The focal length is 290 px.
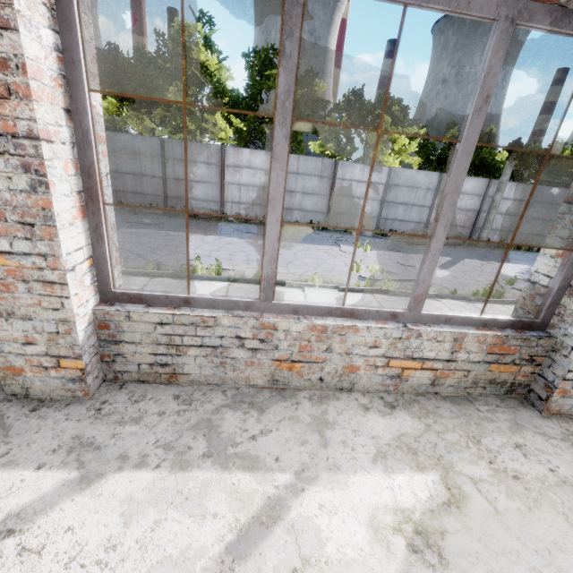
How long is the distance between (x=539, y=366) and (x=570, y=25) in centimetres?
260

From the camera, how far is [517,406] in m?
2.71

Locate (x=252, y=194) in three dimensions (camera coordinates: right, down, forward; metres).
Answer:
(-1.86, -5.09, 15.91)

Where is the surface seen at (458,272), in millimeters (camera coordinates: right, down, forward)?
(6782, -546, 11273)

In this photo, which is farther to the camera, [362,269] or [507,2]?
[362,269]

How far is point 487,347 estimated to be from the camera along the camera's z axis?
100 inches

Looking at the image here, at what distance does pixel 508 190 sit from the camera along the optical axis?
16.8m

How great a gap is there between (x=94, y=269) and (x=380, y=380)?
8.34ft

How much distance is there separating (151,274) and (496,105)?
102 m

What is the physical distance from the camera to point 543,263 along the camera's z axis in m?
2.73

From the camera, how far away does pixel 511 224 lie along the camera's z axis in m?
17.6

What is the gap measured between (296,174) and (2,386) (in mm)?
15340

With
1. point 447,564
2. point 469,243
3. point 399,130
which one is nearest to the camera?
point 447,564

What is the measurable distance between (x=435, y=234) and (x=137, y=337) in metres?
2.47

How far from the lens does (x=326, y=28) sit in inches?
2682

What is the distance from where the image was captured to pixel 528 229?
17.8 meters

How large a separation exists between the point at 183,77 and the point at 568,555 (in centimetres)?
2048

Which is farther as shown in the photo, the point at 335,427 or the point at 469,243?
the point at 469,243

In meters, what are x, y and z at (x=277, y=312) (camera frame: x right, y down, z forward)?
(-0.08, 0.21, 2.39)

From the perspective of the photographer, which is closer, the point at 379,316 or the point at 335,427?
the point at 335,427

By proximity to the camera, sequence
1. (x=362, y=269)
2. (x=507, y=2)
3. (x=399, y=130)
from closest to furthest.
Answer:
(x=507, y=2)
(x=362, y=269)
(x=399, y=130)

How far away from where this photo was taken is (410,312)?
2.49 m

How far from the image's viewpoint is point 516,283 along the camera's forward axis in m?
10.7
